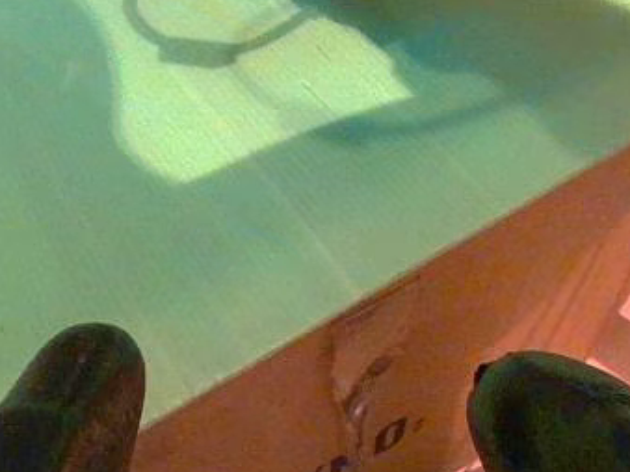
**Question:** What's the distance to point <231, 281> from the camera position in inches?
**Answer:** 9.9 inches

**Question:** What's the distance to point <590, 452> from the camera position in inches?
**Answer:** 3.0 inches

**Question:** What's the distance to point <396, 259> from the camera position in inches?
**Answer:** 10.3 inches

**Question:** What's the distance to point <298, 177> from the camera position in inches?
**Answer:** 10.9 inches

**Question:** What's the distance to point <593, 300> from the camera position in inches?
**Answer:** 20.1 inches

